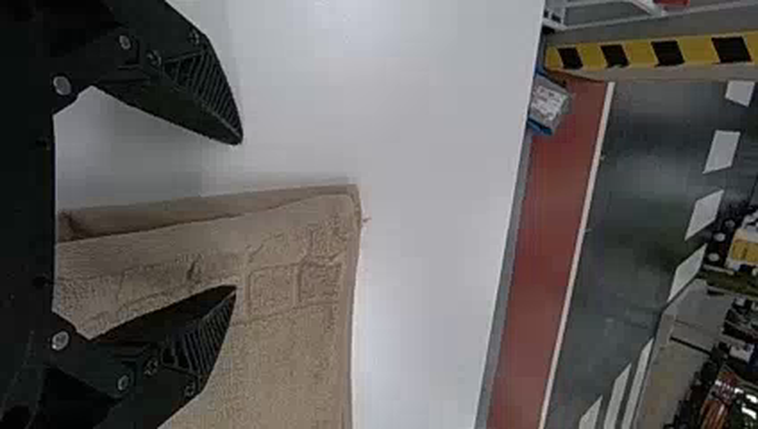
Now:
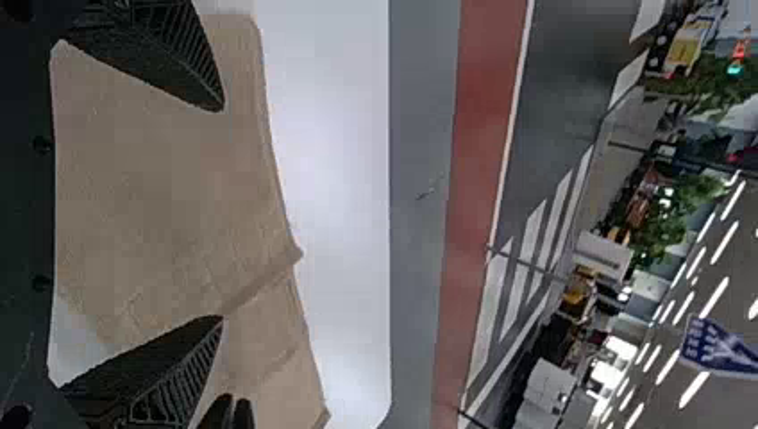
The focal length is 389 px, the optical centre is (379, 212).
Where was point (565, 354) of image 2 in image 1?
out of view
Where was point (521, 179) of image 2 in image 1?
[572, 375]
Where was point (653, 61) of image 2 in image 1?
[713, 256]
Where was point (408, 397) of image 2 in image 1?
out of view
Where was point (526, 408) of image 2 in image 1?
out of view
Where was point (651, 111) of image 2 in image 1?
[716, 307]
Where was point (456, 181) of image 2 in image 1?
[503, 378]
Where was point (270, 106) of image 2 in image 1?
out of view
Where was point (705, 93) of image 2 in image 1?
out of view
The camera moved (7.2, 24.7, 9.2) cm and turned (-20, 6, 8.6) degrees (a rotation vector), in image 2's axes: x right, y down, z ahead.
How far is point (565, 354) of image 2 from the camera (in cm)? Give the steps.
In image 1: out of view, so can't triangulate
Estimated depth ≈ 860.9 cm
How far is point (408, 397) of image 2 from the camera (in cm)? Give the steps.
In image 1: out of view, so can't triangulate
Estimated depth ≈ 339.0 cm
